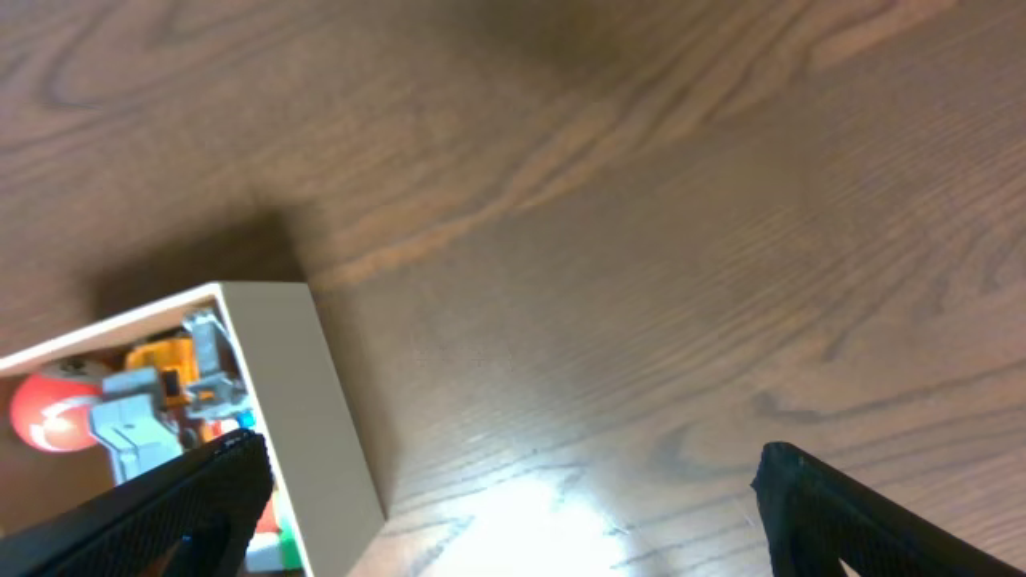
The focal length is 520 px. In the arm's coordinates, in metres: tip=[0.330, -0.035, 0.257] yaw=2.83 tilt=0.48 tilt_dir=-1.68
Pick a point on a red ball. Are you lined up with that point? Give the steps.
Red ball: at (58, 393)
Where the gripper would land: (550, 351)
Error right in the image ≈ -0.296 m
Error up in the image ≈ -0.025 m
Image right, in the arm's axes = (cos(yaw), sin(yaw)) = (cos(2.83), sin(2.83)) = (-0.952, 0.307)
Image up, in the arm's axes = (-sin(yaw), cos(yaw)) = (-0.307, -0.952)
Move = error right · image right + error up · image up = -0.296 · (-0.952, 0.307) + (-0.025) · (-0.307, -0.952) = (0.289, -0.067) m
Target = tip + move = (0.330, -0.035) + (0.289, -0.067) = (0.619, -0.102) m
Distance to move = √(0.289² + (-0.067)²) = 0.297 m
Lined up (within 0.02 m)? 0.297 ≥ 0.02, so no
